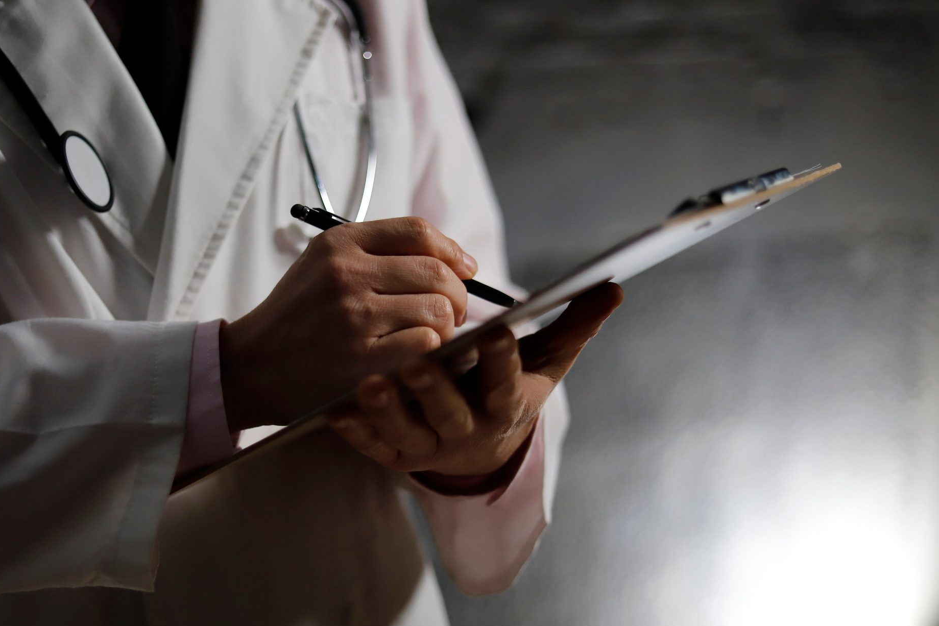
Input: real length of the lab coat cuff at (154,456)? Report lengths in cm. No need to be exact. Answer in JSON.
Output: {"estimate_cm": 13}
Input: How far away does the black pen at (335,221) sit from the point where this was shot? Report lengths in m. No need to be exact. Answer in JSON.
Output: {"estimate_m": 0.40}
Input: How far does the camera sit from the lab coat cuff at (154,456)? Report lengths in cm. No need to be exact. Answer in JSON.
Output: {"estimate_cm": 36}
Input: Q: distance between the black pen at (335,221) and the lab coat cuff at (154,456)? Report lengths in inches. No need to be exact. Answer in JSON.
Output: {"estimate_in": 6}
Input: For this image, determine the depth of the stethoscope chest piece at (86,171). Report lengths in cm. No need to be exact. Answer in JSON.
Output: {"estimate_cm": 41}
